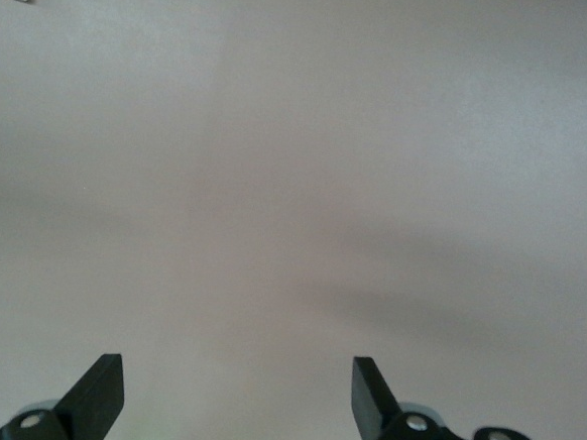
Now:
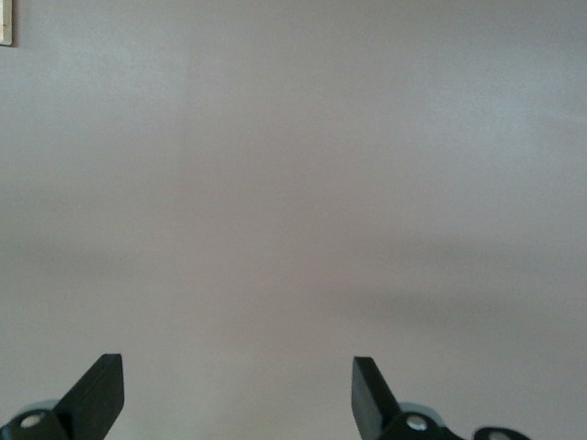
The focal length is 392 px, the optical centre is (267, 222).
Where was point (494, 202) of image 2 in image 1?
[521, 239]
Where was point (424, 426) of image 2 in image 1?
on the gripper
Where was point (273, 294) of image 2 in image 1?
[279, 304]
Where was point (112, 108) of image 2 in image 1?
[132, 86]
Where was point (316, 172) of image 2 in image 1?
[342, 184]
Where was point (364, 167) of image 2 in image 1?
[394, 185]
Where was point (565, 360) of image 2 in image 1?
[563, 404]
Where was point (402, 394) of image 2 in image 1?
hidden
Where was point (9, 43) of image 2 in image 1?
out of view
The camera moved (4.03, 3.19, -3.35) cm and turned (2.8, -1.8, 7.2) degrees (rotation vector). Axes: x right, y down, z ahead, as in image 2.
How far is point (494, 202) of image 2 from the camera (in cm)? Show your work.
In image 1: (521, 239)
Lens distortion: small
With the camera's turn undone = (521, 239) rotated by (-2.8, 1.8, -7.2) degrees = (541, 225)
Parallax in x = 541 - 494 = 47 px
Pixels from centre = 541 - 267 = 274 px
Depth = (focal length × move right - pixels from centre × move ahead) / parallax = (392 × 4.03 - 274 × (-3.35)) / 47 = (1579.76 - (-917.9)) / 47 = 2497.66 / 47 = 53.1 cm
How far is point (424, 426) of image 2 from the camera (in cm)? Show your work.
In image 1: it moves with the camera, so can't triangulate
Depth ≈ 10.2 cm
